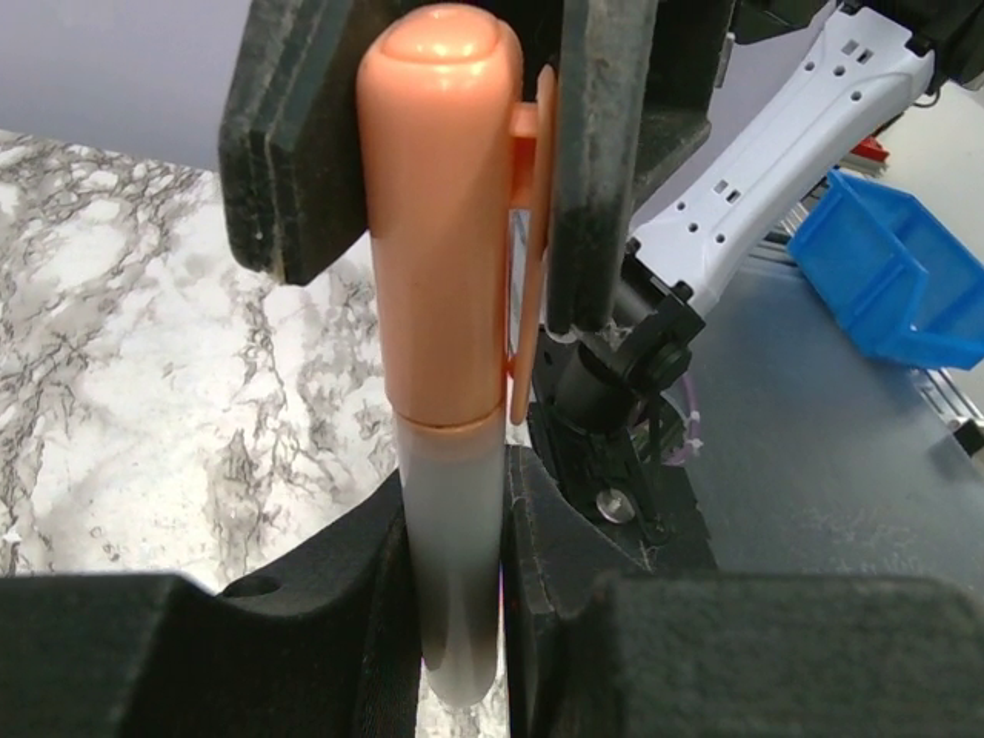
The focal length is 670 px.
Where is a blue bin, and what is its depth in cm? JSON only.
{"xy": [918, 275], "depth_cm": 70.0}
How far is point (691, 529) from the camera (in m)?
0.495
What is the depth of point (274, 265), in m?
0.059
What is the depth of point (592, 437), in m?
0.511
